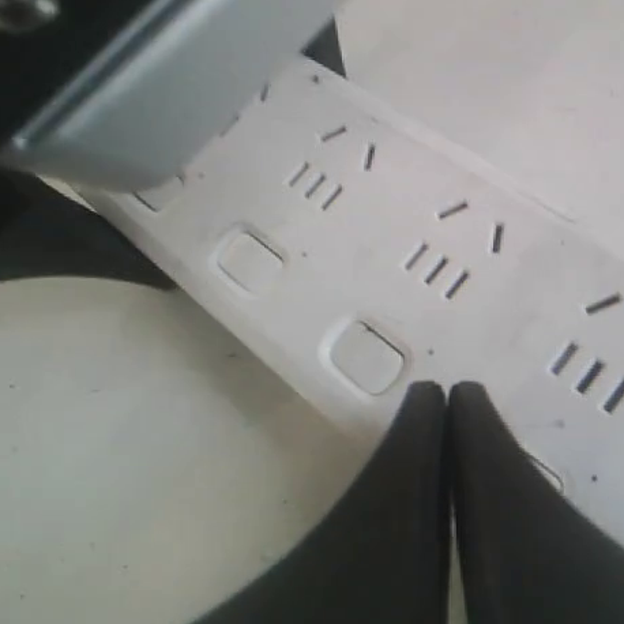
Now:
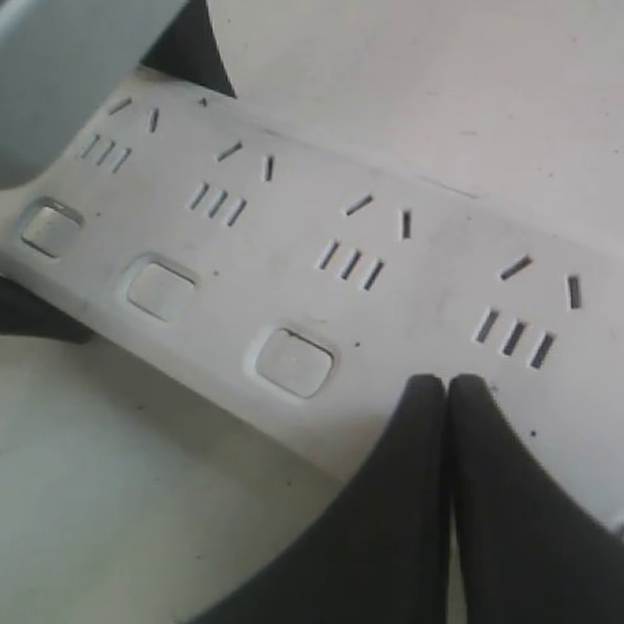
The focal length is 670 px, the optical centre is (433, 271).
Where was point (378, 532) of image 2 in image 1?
on the gripper
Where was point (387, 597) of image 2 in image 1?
on the gripper
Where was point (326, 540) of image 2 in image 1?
on the gripper
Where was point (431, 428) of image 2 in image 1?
on the gripper
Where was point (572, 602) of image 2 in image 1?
on the gripper
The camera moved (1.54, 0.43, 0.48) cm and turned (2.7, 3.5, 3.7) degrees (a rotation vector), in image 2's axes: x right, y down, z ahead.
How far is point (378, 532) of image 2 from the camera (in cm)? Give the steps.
Same point in image 1: it moves with the camera, so can't triangulate
Estimated depth ≈ 7.6 cm
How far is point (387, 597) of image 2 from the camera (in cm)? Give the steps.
Same point in image 1: it moves with the camera, so can't triangulate
Estimated depth ≈ 6.3 cm
